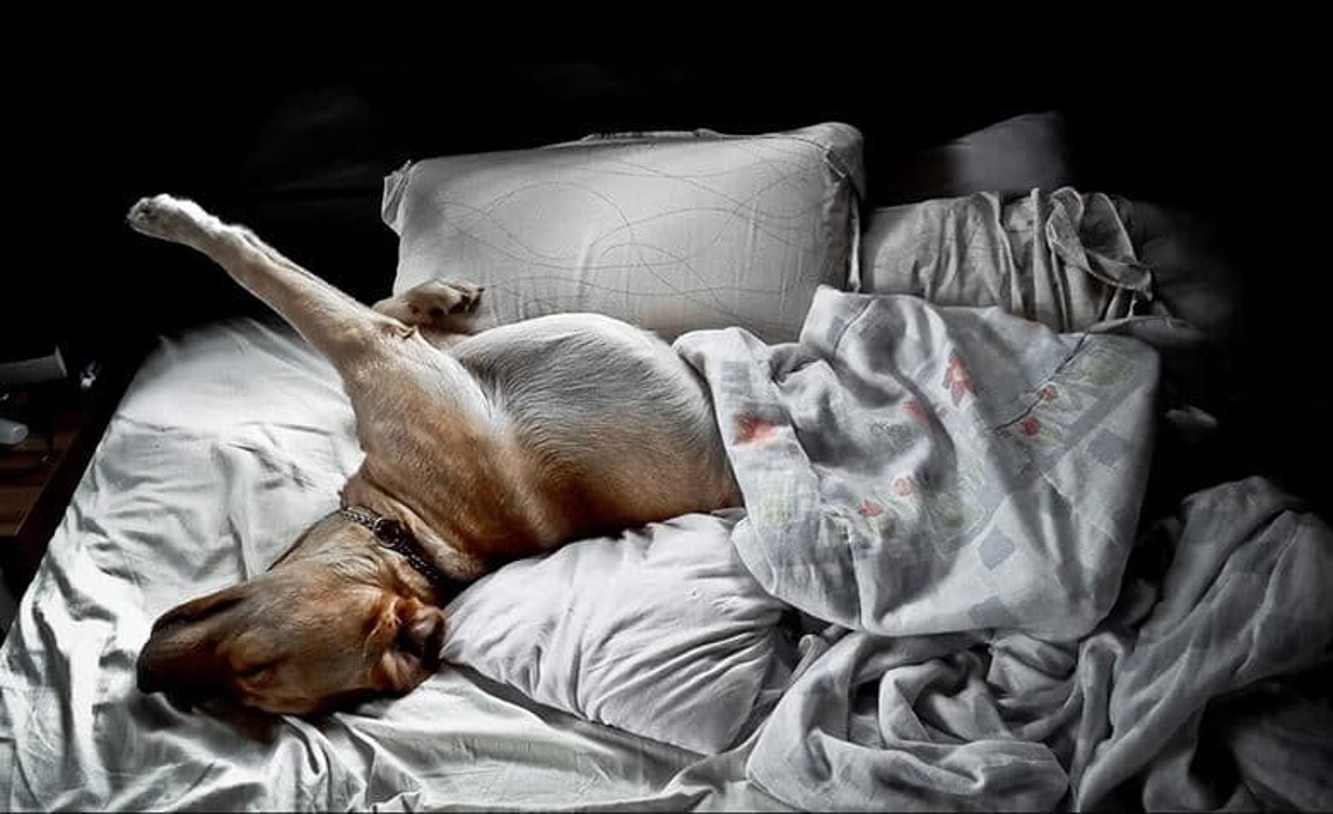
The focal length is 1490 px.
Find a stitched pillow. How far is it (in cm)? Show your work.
Location: (640, 226)
Endpoints: (393, 230), (855, 223)
Size in pixels = √((855 - 393)² + (230 - 223)²) = 462 px
Real size ≈ 62.0 cm
Depth = focal length × real size / size in pixels = 1490 × 62.0 / 462 = 200.0 cm
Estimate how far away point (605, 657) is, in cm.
168.8
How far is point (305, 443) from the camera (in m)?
2.057
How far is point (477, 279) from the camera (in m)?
2.027
